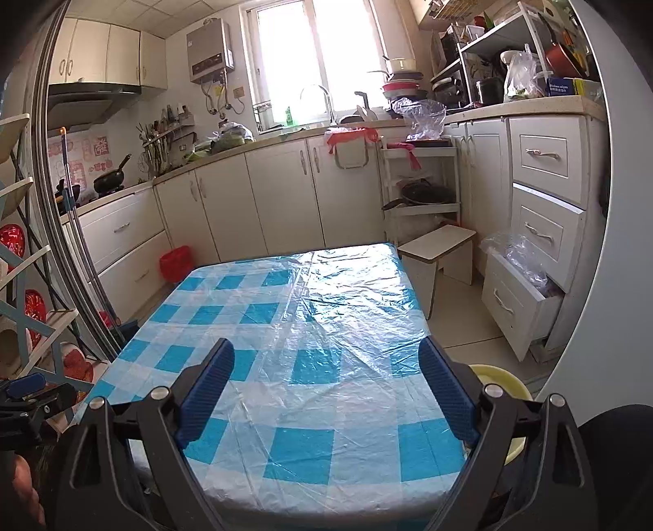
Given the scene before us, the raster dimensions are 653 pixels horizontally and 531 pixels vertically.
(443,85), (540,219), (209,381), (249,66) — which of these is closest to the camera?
(209,381)

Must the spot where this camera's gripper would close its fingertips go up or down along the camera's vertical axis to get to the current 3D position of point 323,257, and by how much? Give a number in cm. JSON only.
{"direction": "up", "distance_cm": 7.2}

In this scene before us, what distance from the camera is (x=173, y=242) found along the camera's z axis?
1.558 metres

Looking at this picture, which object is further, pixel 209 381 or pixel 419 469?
pixel 419 469

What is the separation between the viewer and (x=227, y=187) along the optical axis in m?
1.376

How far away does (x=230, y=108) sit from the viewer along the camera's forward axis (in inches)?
61.64

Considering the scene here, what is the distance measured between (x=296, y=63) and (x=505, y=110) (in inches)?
66.33

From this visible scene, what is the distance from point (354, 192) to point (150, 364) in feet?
4.139

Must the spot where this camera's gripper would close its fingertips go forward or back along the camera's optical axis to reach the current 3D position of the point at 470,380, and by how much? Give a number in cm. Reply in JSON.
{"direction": "back", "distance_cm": 5.5}

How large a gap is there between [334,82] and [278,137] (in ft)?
2.639

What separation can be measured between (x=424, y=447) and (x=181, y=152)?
7.229 feet

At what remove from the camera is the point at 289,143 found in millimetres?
1238

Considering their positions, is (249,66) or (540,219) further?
(249,66)

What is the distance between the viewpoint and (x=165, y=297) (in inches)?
57.51

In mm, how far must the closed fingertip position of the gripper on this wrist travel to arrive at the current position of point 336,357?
163

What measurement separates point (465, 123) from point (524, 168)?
429mm

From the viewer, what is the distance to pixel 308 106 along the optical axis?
1.588m

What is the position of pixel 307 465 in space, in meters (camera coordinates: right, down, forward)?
(-0.016, 0.159, 0.164)

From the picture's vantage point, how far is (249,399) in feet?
0.783

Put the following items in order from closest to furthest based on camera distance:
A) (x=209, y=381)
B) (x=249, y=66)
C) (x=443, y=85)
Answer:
(x=209, y=381) < (x=443, y=85) < (x=249, y=66)

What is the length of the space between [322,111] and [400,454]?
6.465 feet

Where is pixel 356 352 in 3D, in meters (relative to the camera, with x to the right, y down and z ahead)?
(0.035, 0.091, 0.282)

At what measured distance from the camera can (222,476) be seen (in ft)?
0.503

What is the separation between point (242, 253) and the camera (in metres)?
1.578

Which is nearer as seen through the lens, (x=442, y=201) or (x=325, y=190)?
(x=442, y=201)

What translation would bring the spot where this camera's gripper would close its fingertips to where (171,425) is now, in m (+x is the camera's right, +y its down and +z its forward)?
(-0.051, 0.012, -0.071)

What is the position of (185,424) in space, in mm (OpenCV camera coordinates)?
(-46, 49, 62)
